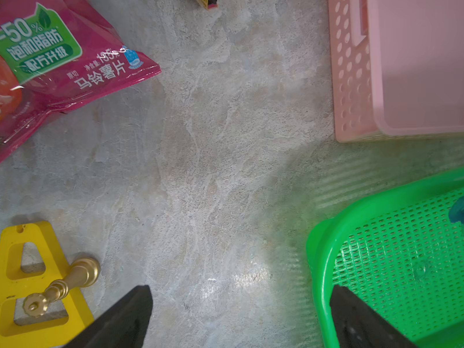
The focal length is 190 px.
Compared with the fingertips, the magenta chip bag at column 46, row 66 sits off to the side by 16 centimeters left.
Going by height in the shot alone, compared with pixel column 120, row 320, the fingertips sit higher.
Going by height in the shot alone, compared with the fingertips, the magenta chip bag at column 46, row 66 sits higher.
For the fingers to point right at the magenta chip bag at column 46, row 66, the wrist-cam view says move up.
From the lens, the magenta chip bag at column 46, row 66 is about 16 centimeters away.
